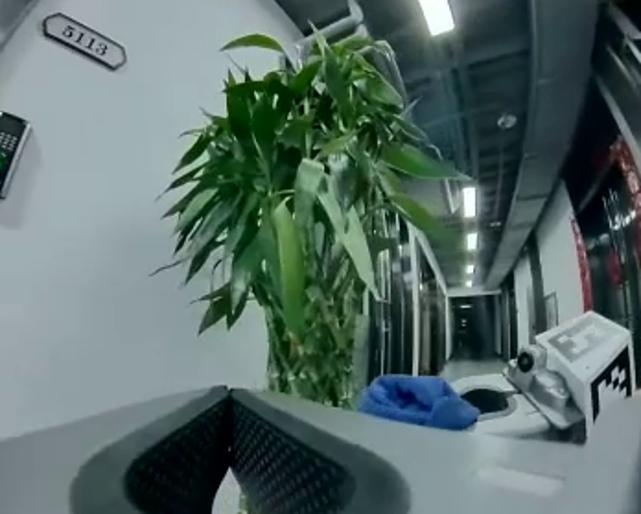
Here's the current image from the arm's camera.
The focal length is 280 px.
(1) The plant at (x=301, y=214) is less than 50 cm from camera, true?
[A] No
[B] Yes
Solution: B
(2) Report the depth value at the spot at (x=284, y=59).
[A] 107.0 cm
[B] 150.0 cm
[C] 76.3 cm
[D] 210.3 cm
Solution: B
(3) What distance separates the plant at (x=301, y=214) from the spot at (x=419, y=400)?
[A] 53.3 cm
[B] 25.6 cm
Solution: B
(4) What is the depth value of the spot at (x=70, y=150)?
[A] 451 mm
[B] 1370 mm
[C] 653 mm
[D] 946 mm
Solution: A
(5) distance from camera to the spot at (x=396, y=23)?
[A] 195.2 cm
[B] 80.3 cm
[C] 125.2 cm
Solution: A
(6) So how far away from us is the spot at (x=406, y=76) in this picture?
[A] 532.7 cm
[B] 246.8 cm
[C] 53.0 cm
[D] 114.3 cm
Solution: B
